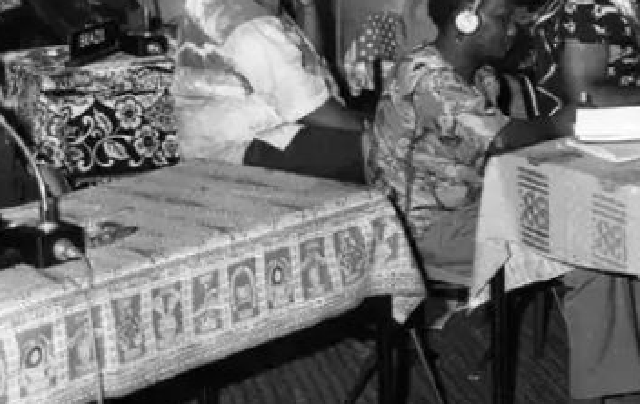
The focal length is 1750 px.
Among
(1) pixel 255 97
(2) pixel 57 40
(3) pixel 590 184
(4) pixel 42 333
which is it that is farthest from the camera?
(2) pixel 57 40

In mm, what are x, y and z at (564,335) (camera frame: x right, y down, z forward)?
(674, 368, 4843)

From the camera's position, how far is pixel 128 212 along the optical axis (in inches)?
129

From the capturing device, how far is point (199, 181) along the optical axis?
11.5 ft

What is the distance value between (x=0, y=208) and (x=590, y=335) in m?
1.35

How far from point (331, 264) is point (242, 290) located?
0.23 meters

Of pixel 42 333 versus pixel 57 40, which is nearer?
pixel 42 333

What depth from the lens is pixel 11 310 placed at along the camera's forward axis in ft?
9.01

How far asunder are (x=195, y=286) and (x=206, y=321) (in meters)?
0.07

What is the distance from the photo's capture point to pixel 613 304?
12.8 ft

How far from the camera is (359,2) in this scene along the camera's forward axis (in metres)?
6.40

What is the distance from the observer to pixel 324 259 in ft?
10.8

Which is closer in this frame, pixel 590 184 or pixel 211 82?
pixel 590 184

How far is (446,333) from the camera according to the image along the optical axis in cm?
490

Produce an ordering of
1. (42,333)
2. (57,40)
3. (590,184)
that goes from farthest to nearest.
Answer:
(57,40) → (590,184) → (42,333)

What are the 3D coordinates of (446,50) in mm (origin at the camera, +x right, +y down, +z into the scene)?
(283, -340, 3918)

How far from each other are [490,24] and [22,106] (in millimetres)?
1769

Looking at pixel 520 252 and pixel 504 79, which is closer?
pixel 520 252

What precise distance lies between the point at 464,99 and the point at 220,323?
1007 millimetres

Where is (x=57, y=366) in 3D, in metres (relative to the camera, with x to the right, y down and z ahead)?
(-0.43, 0.27, 2.83)

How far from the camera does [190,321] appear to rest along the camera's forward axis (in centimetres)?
306

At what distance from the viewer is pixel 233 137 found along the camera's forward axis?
4346mm

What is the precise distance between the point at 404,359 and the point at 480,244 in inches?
15.9
